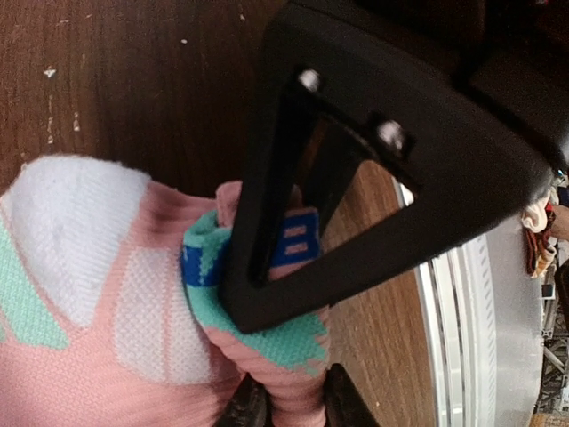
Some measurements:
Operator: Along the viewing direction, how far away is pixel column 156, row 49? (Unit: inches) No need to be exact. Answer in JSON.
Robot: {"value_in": 4}
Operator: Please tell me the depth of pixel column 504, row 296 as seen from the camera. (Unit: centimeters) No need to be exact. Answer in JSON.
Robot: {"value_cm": 28}
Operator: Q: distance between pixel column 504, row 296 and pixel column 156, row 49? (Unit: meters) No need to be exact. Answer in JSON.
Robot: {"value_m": 0.38}
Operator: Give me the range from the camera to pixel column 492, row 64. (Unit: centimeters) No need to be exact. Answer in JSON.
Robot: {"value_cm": 3}
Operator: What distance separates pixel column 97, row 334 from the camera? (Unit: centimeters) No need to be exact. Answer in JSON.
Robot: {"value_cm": 6}
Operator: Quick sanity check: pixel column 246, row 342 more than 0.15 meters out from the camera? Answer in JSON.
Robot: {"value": false}
